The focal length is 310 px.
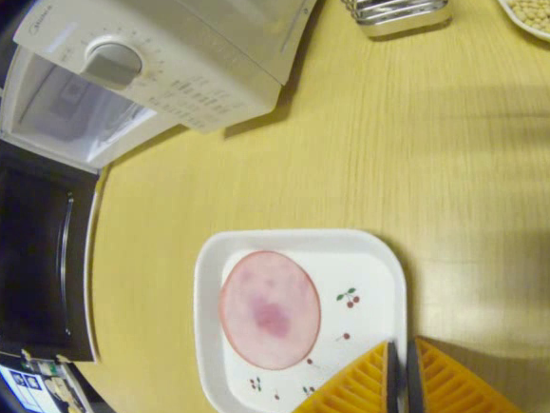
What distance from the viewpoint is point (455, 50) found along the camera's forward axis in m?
0.160

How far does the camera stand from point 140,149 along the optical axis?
0.411 metres

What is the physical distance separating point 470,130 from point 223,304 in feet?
0.686

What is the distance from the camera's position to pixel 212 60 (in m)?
0.170

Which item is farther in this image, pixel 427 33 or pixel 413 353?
pixel 427 33

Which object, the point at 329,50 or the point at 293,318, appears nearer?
the point at 293,318

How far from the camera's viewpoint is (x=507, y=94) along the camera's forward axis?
0.131 metres

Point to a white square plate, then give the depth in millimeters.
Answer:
[356,277], 158 millimeters

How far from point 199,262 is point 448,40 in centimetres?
25.7

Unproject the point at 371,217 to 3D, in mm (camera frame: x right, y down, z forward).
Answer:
(55, 7, 167)

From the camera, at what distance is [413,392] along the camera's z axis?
0.280 feet

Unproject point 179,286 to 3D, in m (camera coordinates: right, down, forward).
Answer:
(-0.095, 0.080, 0.268)

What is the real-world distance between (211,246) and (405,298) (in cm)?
13.9

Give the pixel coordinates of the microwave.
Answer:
(195,1)

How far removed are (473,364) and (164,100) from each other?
10.84 inches

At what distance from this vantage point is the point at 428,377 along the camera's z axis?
0.094 m

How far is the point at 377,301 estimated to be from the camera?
148 mm

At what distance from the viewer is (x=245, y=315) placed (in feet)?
0.644
